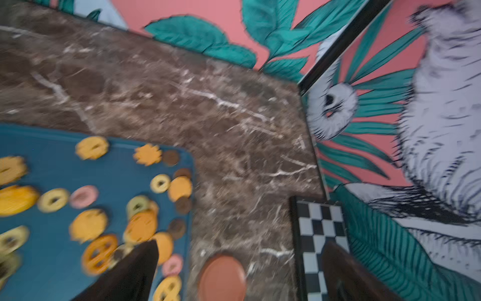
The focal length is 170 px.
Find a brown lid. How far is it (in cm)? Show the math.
Pixel: (223, 284)
Edge pixels: (200, 278), (245, 278)
Span in the image = 245 − 200 = 45 px
Physical span ≈ 7.7 cm
Distance = focal length × physical span ÷ span in the image = 170 × 7.7 ÷ 45 = 29.1 cm
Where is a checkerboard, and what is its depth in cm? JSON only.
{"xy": [318, 221], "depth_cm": 37.7}
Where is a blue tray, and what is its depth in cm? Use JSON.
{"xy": [49, 277], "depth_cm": 22.0}
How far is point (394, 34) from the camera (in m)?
0.398
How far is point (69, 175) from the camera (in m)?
0.268
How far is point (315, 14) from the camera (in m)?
0.458
